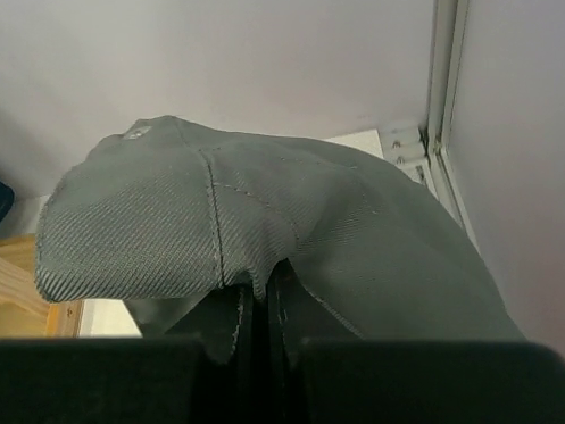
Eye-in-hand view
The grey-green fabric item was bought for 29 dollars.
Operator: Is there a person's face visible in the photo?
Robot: No, there isn't
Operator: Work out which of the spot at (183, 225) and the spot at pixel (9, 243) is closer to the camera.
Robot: the spot at (183, 225)
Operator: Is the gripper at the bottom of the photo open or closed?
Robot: Closed on the fabric
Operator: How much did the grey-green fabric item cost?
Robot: The grey-green fabric item cost 29 dollars.
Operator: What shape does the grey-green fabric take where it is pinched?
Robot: It narrows at the pinch and fans out on both sides, a bit like a bow.
